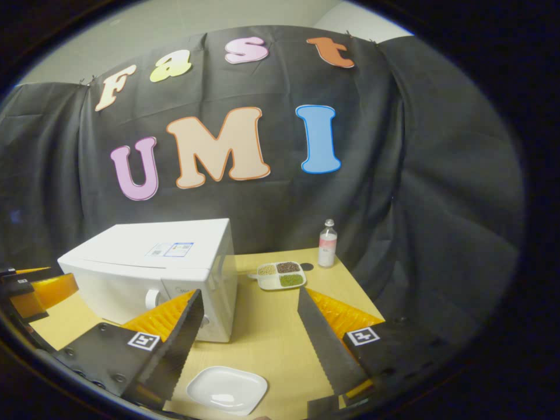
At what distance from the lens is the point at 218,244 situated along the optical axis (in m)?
0.357

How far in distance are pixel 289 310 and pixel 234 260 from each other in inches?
9.00

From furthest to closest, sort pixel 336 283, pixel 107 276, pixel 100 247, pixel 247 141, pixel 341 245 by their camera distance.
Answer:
pixel 341 245 → pixel 247 141 → pixel 336 283 → pixel 100 247 → pixel 107 276

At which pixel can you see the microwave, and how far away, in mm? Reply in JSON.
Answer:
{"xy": [153, 271], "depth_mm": 243}

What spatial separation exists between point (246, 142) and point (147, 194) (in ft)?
1.603

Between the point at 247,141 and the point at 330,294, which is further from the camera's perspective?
the point at 247,141

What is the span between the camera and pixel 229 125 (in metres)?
0.589

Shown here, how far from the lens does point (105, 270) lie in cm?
22.3

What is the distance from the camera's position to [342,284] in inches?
21.08

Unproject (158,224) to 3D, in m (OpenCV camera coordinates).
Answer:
(-0.358, 0.049, 0.468)

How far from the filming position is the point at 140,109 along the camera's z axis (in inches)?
20.53

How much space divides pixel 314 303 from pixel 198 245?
0.973 ft

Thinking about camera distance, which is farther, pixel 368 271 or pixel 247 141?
pixel 368 271

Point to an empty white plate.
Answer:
[227, 389]

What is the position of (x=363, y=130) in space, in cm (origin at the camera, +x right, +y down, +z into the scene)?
(34.8, -35.3, 63.2)

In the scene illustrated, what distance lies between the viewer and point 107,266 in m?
0.233

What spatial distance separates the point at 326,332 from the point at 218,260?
29.3cm

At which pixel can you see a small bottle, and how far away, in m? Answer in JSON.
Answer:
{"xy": [327, 243], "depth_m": 0.608}

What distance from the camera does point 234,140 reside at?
0.611m

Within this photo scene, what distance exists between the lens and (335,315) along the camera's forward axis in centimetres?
9.9
